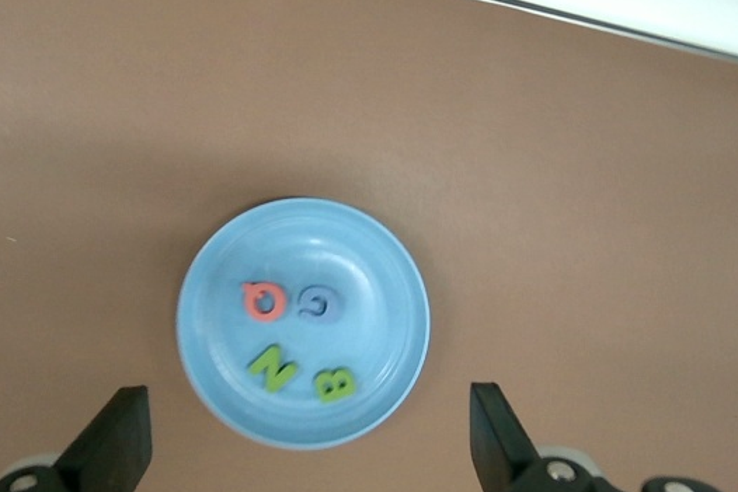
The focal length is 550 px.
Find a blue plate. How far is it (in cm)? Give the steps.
Location: (216, 276)
Opposite edges: (177, 323), (430, 323)
Span in the image = 430 - 177 = 253 px
Real span ≈ 20.0 cm
Distance = focal length × real span / span in the image = 550 × 20.0 / 253 = 43.5 cm
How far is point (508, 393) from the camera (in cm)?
45.3
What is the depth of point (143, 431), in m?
0.145
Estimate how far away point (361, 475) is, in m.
0.450
